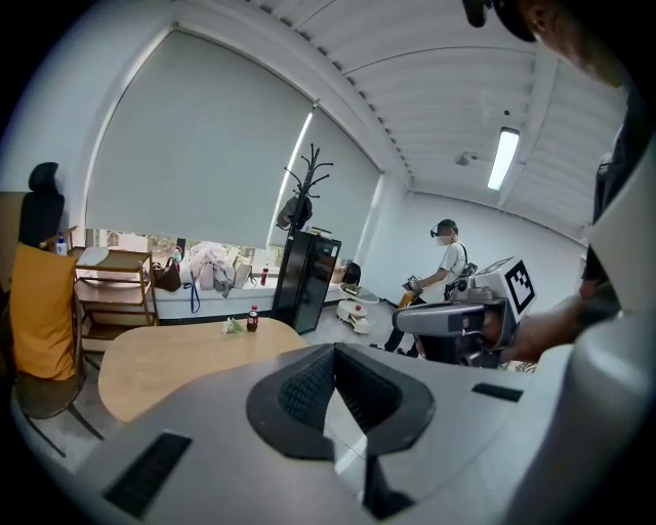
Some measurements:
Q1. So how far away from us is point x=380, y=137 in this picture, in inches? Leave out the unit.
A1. 73.1

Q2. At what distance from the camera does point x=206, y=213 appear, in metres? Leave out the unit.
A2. 1.100

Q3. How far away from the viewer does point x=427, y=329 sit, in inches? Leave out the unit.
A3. 5.6

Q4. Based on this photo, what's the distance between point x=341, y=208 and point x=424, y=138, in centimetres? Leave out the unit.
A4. 167.3

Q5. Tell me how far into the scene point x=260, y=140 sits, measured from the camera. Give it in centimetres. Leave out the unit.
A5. 116.5

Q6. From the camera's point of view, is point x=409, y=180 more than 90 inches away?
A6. yes

